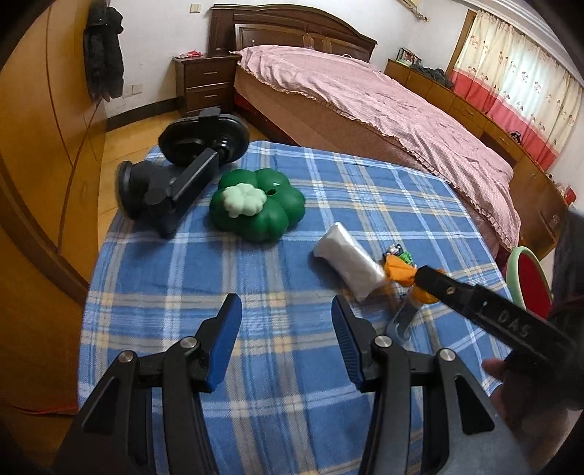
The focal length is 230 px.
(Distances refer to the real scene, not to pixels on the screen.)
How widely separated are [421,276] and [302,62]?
5.666 ft

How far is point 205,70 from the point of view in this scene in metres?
1.158

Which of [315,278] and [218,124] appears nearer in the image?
[315,278]

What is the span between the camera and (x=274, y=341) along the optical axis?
0.517 feet

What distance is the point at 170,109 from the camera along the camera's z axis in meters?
1.472

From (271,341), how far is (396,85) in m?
2.556

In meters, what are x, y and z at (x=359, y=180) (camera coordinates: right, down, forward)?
(0.101, -0.088, 0.305)

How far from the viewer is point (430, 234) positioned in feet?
0.881

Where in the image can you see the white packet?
(347, 263)

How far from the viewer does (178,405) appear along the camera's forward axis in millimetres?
46

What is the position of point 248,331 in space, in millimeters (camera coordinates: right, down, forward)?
(-31, 67, 159)

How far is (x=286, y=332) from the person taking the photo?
163mm

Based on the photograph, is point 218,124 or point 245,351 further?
point 218,124

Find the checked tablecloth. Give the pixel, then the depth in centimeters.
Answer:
(256, 274), 18.9 centimeters

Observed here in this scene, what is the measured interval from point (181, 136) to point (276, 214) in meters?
0.148

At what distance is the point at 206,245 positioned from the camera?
19.6 centimetres

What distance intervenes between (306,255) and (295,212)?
0.142 ft

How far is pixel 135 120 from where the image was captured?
134.6cm

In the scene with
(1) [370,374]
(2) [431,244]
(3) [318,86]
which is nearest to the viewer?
(1) [370,374]

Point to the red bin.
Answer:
[529,281]
